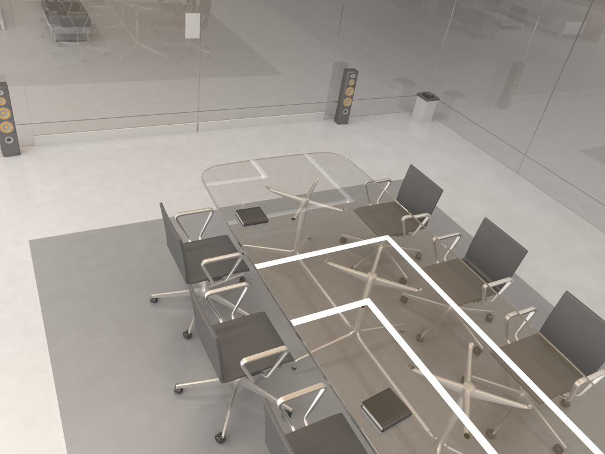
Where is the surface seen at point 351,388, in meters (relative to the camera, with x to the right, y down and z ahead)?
(0.24, 0.79, 2.57)

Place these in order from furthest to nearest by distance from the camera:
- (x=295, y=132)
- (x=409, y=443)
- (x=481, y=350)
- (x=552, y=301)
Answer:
(x=295, y=132) > (x=552, y=301) > (x=481, y=350) > (x=409, y=443)

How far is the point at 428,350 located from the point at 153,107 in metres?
4.15

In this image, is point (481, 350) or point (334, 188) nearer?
point (481, 350)

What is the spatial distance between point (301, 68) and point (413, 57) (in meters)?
1.70

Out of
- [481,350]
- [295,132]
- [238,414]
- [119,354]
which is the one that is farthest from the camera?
[295,132]

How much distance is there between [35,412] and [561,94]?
5.72m

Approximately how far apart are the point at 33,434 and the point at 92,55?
3606 millimetres

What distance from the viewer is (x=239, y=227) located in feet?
11.5

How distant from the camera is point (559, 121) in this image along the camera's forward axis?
580 cm

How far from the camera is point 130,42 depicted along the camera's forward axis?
5.19 metres

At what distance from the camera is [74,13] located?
481cm

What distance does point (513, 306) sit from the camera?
437 cm

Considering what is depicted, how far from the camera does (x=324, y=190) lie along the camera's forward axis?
4038mm

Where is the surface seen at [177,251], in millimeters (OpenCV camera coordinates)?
(-802, 157, 3361)

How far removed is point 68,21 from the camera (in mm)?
4825

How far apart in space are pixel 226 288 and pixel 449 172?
3.88 metres

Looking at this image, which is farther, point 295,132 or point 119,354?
point 295,132

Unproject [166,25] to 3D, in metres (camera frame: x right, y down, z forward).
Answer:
(-1.36, -2.02, 5.26)

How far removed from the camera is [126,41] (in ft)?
16.9

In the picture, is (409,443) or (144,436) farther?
(144,436)

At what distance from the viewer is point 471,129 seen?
6931mm

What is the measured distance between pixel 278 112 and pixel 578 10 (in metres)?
3.41
